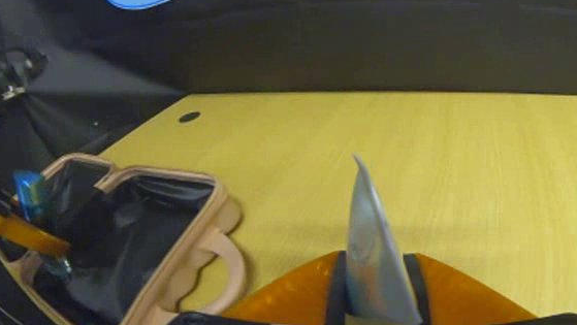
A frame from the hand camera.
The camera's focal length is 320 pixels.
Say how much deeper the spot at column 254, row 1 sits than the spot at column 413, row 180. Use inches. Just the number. 5.7
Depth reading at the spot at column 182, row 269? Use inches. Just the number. 10.5
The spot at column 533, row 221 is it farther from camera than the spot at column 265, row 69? No.
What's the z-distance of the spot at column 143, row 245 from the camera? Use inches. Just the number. 14.3
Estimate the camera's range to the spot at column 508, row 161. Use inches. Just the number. 12.8
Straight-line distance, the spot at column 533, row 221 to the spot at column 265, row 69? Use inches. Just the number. 22.4
